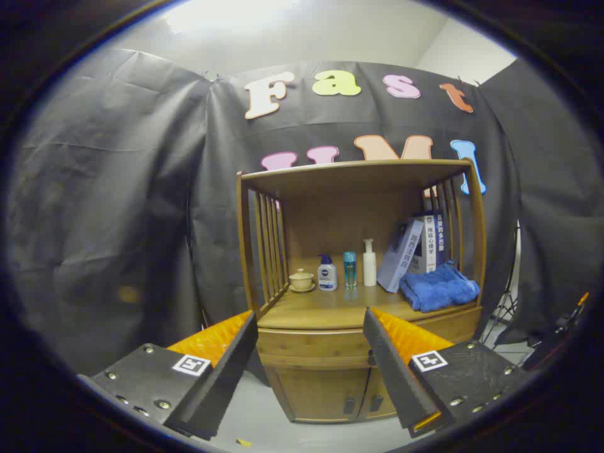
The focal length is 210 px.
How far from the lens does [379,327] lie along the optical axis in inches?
4.20

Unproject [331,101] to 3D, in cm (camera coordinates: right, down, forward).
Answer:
(12.5, -64.6, 75.6)

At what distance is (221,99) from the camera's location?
77.3cm

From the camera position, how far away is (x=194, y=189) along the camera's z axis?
2.409ft

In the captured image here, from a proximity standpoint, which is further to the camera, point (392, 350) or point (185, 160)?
point (185, 160)

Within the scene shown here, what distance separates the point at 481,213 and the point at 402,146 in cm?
52.4

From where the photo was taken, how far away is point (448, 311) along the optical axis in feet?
1.11

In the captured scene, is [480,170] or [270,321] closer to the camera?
[270,321]

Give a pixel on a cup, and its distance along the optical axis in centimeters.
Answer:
(301, 280), 65.2 centimeters

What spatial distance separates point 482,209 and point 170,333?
3.499 feet

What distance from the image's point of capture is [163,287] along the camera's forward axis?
1.929 ft

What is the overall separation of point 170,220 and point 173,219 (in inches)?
0.52

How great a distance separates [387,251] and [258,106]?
90.2 centimetres

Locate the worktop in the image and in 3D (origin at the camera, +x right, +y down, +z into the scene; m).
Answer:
(314, 312), at (0.029, 0.241, 0.465)

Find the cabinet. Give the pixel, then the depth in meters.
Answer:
(319,387), 0.393 meters

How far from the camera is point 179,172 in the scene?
2.211 feet

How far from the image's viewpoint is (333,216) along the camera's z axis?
74.9cm

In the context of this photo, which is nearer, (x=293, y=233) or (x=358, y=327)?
(x=358, y=327)

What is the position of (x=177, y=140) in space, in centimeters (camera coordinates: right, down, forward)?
(-50.7, -40.5, 65.5)

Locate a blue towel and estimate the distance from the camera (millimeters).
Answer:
[439, 288], 368 millimeters

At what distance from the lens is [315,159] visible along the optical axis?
768 mm
